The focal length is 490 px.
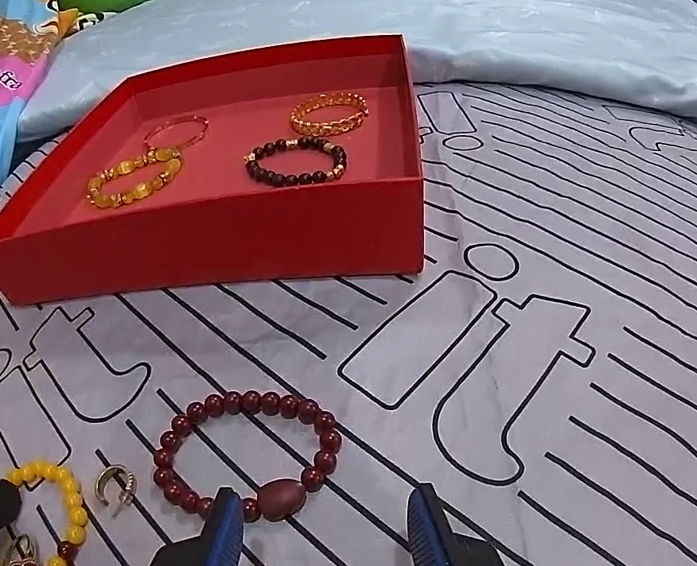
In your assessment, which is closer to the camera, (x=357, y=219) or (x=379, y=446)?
(x=379, y=446)

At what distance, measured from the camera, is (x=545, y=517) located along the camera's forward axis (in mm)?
139

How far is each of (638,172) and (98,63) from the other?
537 mm

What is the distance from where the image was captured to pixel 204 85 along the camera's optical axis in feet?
1.288

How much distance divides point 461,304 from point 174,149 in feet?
0.834

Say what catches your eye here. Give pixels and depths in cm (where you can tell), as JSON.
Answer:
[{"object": "small red-stone ring", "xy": [20, 558]}, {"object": "pale blue blanket", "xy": [561, 29], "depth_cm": 42.8}, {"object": "dark red bead bracelet", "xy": [243, 401]}]

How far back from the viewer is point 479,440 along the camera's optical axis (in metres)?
0.163

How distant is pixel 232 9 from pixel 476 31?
34.1 cm

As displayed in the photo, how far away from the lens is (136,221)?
204 mm

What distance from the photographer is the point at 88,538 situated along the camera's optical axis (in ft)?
0.484

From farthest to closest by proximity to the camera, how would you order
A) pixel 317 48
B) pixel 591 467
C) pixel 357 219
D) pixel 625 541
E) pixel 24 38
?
pixel 24 38 → pixel 317 48 → pixel 357 219 → pixel 591 467 → pixel 625 541

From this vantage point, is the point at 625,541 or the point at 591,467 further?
the point at 591,467

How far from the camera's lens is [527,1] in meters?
0.517

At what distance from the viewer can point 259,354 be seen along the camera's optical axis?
201 millimetres

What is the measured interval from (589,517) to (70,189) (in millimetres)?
361

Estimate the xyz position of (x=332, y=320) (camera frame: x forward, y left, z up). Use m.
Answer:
(0.209, 0.007, -0.016)

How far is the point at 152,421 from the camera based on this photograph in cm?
18.2

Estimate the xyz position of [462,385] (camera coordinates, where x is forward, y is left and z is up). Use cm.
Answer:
(18.0, -4.3, -3.8)
